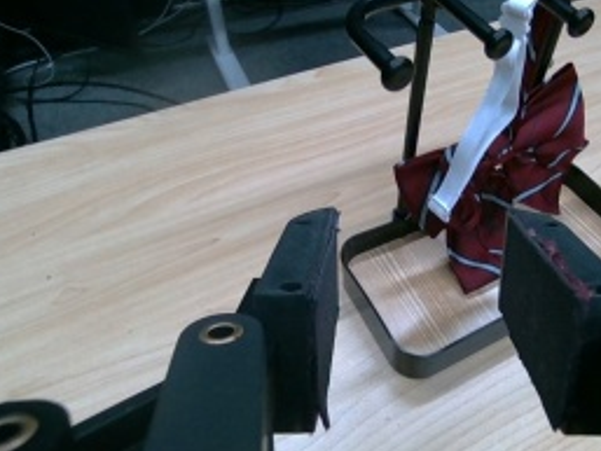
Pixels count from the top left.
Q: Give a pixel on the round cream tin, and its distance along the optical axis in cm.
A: I don't see a round cream tin.
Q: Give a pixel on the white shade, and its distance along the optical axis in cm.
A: This image doesn't seem to have a white shade in it.
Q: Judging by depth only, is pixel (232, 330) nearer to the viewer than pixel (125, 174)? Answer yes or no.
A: yes
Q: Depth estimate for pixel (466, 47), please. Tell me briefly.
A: 53.7 centimetres, roughly.
